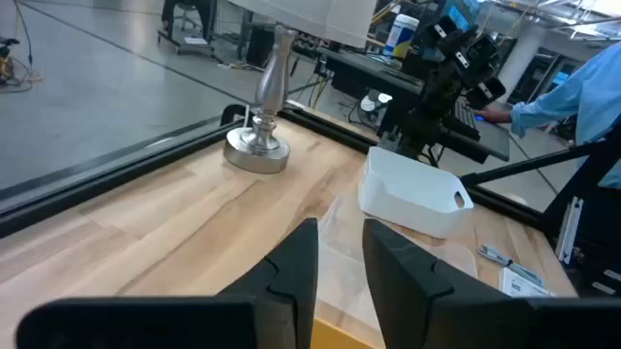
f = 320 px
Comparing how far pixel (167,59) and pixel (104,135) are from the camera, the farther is pixel (167,59).
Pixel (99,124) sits 225 centimetres from the camera.
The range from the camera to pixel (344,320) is 37 centimetres.
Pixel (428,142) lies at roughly 79 centimetres from the camera.
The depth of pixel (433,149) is 87 centimetres.
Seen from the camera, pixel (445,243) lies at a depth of 57 centimetres.
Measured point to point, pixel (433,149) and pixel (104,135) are 221 centimetres apart.
